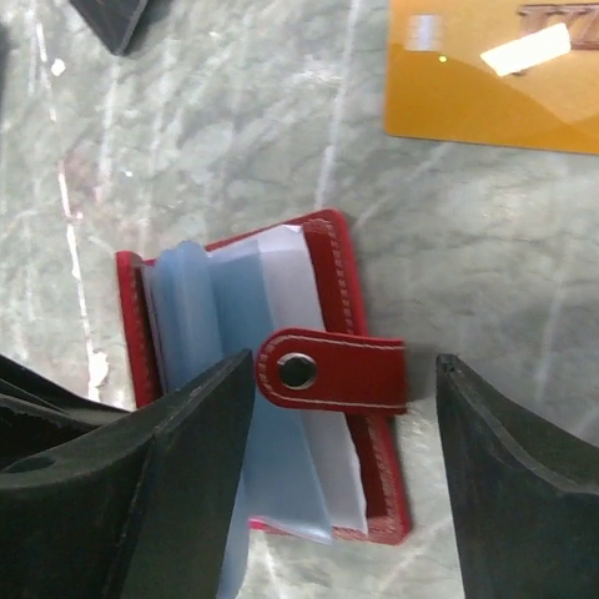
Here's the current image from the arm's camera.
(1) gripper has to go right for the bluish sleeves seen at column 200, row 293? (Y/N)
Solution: N
